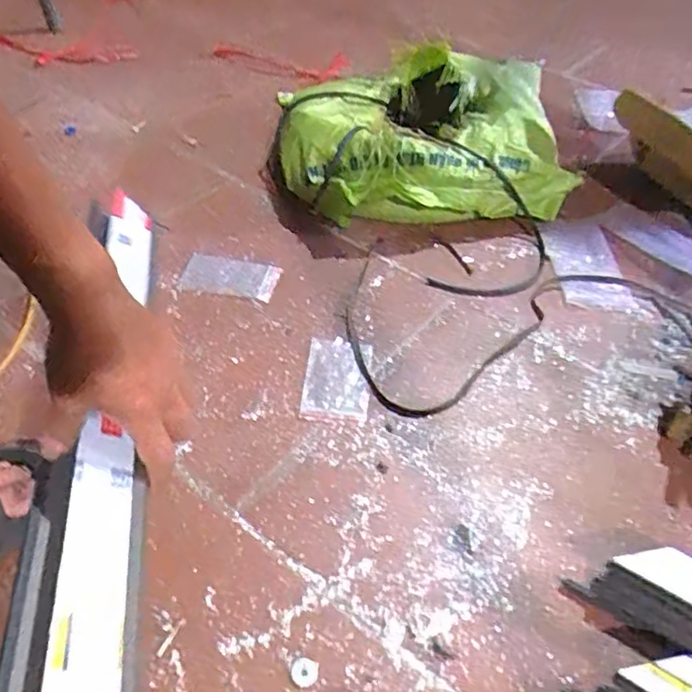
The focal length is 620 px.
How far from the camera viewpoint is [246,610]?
0.508m

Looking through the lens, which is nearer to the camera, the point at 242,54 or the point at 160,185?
the point at 160,185

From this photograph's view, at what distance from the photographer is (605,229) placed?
3.080 feet

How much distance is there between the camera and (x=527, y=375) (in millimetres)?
717

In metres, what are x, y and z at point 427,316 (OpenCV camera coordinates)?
(0.100, -0.036, 0.769)

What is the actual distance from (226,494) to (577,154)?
2.959 ft

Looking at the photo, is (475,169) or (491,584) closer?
(491,584)

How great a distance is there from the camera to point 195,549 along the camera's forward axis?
21.28 inches

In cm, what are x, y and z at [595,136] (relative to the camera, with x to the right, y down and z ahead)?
(46.5, -39.1, 116.3)

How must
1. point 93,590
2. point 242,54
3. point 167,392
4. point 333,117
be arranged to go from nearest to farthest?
1. point 93,590
2. point 167,392
3. point 333,117
4. point 242,54

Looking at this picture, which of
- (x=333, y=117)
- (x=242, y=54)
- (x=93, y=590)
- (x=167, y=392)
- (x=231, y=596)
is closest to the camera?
(x=93, y=590)

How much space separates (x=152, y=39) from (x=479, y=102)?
823mm

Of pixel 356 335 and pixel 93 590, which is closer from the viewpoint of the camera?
pixel 93 590

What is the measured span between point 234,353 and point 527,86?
633 mm

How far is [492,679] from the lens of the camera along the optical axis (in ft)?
1.593

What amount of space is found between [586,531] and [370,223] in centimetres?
49.2

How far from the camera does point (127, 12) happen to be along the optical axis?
55.46 inches

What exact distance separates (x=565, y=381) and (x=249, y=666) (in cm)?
45.0

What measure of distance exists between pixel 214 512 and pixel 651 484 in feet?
1.399

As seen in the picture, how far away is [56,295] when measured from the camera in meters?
0.405

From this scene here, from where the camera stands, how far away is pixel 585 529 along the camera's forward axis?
0.582 meters

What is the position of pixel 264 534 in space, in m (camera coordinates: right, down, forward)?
(-0.073, 0.168, 0.555)

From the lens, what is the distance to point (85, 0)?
1.432m
